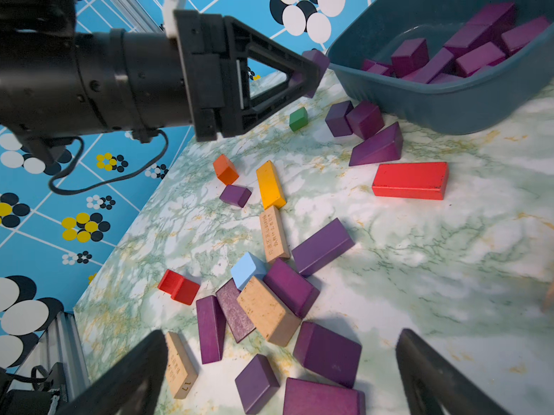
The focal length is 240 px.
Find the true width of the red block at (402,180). Roughly 3.2 centimetres
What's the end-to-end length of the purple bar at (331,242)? Roughly 5.9 centimetres
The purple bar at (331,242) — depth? Roughly 23.2 centimetres
